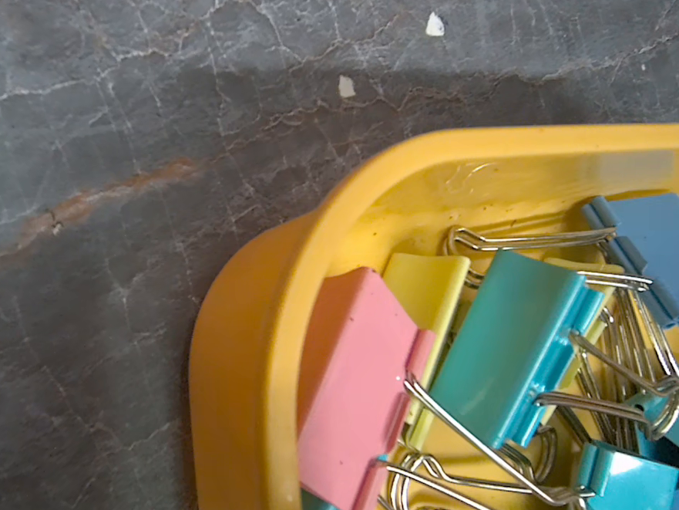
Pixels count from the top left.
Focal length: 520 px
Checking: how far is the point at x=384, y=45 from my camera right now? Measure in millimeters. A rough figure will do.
Around 199 mm

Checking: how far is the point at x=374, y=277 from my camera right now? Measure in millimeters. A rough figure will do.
Around 142 mm

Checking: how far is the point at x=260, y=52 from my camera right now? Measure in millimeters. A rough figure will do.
Around 166 mm

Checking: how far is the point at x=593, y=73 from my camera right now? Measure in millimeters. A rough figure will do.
Around 271 mm

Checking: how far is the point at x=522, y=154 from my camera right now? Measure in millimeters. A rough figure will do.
Around 121 mm

